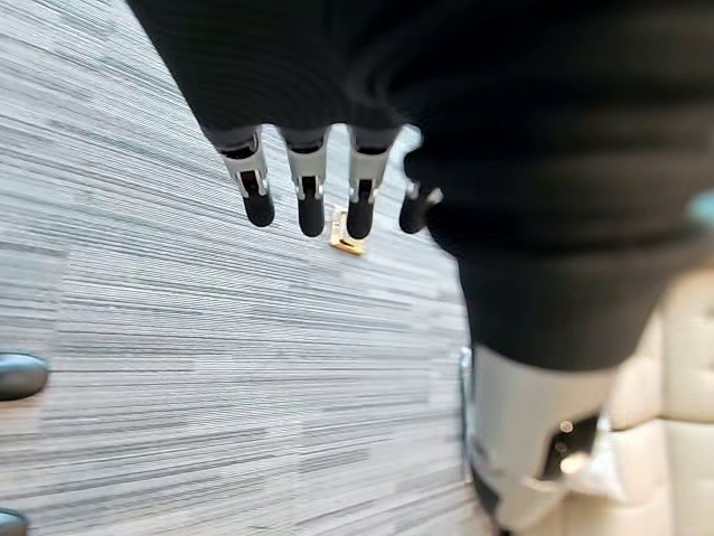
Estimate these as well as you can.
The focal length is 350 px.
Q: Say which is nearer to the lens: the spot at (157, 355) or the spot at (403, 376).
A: The spot at (157, 355)
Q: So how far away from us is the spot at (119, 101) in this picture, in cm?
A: 59.6 cm
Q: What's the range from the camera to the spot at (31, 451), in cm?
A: 47.1 cm
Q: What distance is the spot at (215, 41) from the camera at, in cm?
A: 6.6 cm
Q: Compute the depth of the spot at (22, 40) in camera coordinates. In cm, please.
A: 53.0 cm
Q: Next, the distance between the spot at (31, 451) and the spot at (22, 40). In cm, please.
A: 58.7 cm
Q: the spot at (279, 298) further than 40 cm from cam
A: Yes
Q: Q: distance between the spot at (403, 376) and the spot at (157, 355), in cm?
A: 60.0 cm
